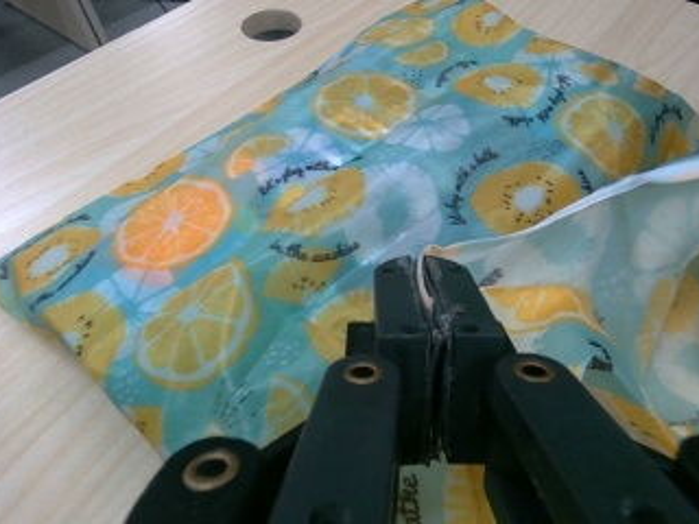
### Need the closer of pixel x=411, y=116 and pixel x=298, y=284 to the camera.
Pixel x=298, y=284

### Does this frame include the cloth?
Yes

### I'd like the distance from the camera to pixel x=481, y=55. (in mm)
About 266 mm

